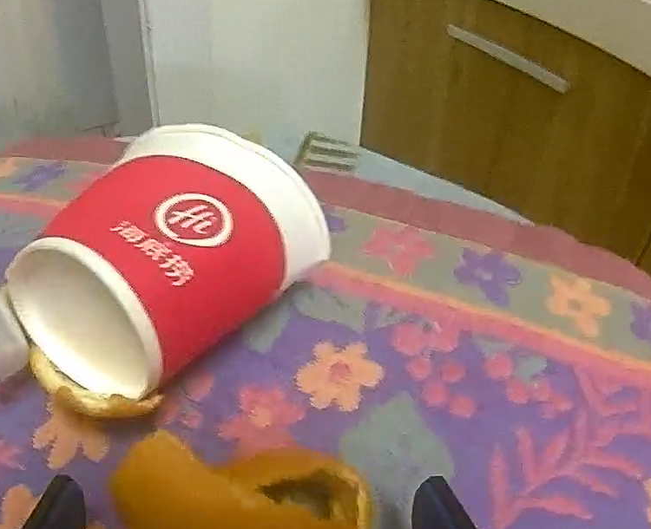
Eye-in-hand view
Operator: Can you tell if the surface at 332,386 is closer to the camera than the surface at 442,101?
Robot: yep
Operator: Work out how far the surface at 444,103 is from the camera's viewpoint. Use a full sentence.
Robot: The surface at 444,103 lies at roughly 522 mm from the camera.
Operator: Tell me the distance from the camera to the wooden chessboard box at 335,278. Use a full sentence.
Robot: I don't see a wooden chessboard box.
